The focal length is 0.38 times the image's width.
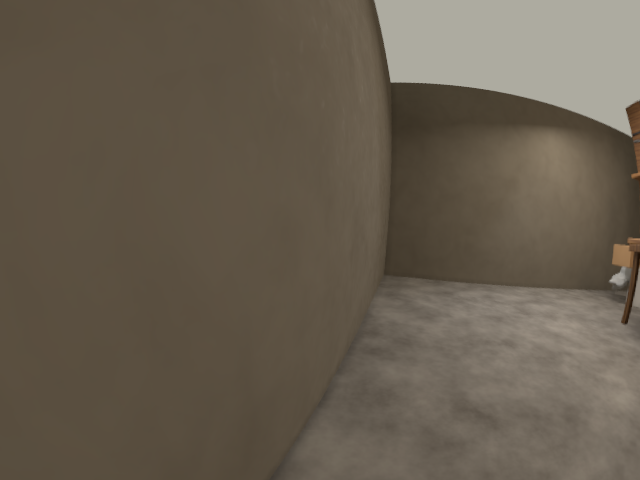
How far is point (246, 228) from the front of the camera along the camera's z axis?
0.291m

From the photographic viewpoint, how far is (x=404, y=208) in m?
2.904

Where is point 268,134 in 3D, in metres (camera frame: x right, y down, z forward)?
(-0.072, -0.147, 0.311)

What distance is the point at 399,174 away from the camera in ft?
9.520

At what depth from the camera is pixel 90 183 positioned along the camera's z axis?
0.107 meters

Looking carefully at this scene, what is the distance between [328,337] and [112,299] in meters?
0.665

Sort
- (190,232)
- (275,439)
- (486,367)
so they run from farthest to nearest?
(486,367), (275,439), (190,232)

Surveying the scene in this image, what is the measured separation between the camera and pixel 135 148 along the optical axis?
137 millimetres

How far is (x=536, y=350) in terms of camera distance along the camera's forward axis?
2.874 feet

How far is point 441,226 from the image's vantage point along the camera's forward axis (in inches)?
108.50

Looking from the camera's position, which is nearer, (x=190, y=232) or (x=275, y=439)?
(x=190, y=232)

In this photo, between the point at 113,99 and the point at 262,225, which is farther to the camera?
the point at 262,225

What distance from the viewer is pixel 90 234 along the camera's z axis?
111 millimetres

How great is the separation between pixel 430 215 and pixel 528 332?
6.303ft

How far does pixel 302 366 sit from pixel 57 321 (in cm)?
51.6

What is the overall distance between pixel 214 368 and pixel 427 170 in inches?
122.68

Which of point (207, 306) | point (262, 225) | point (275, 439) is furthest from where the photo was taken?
point (275, 439)

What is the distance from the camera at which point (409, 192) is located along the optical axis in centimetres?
287.2

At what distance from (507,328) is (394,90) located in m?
3.147

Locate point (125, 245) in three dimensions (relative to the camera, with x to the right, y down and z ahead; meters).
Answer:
(-0.145, 0.004, 0.141)

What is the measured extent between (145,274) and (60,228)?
8.2 centimetres

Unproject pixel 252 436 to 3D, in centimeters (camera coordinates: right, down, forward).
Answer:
(-11.7, 34.1, 31.2)

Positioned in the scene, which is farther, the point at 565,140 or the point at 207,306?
the point at 565,140
